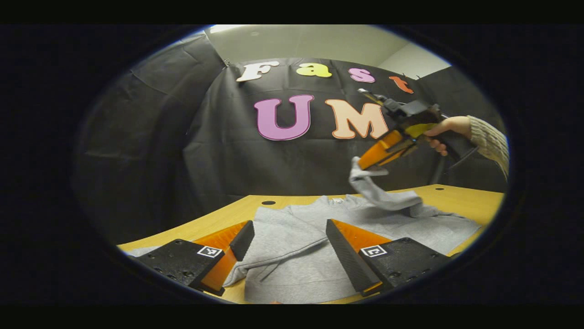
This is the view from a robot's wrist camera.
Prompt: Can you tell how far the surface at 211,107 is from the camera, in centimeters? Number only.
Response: 67.8

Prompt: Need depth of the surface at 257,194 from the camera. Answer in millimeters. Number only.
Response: 671

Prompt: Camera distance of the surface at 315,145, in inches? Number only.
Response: 25.6

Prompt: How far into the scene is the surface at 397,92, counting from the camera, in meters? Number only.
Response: 0.630

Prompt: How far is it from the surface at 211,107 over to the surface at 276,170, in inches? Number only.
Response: 22.1

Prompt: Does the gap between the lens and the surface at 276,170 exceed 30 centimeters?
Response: yes

